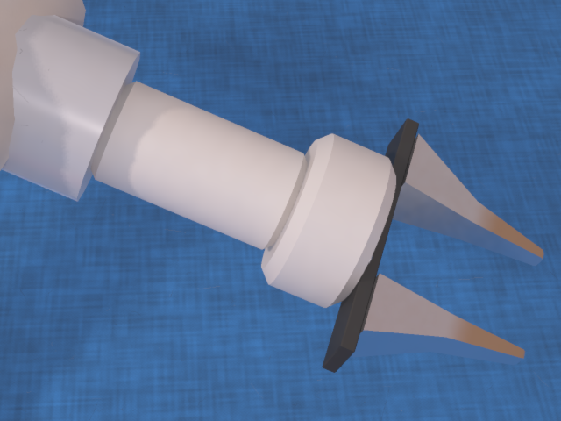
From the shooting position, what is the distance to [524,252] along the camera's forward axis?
502 millimetres

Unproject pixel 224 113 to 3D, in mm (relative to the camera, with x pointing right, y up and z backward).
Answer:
(-49, 86, -1053)

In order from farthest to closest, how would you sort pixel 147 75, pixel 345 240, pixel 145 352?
pixel 147 75 > pixel 145 352 > pixel 345 240

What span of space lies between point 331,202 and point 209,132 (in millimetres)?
56

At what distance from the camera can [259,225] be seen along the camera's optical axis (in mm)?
464

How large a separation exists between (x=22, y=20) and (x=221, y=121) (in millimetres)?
85

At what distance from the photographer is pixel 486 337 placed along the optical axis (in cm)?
47.2

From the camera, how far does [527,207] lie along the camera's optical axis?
38.53 inches

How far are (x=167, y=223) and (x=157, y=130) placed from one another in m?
0.500

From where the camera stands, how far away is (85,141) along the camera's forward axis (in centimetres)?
44.3

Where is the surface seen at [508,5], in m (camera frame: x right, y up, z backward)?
(0.228, 0.205, -1.189)

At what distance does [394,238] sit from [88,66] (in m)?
0.533

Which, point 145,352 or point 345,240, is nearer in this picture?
point 345,240

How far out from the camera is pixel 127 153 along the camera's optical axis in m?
0.455

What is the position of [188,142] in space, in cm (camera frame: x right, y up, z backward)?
(-3.6, 2.6, -45.7)

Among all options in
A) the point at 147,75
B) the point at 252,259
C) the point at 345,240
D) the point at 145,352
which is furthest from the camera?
the point at 147,75

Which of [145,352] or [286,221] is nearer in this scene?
[286,221]

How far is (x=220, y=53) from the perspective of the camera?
1116mm

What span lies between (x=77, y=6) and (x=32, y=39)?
46mm

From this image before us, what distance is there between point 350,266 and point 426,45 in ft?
2.342

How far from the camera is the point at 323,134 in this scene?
1036mm

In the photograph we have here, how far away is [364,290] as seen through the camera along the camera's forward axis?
459 mm

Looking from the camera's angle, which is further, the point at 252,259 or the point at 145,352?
the point at 252,259
